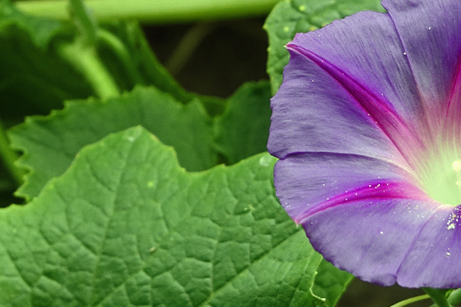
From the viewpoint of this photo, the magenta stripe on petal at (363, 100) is 23 cm away.
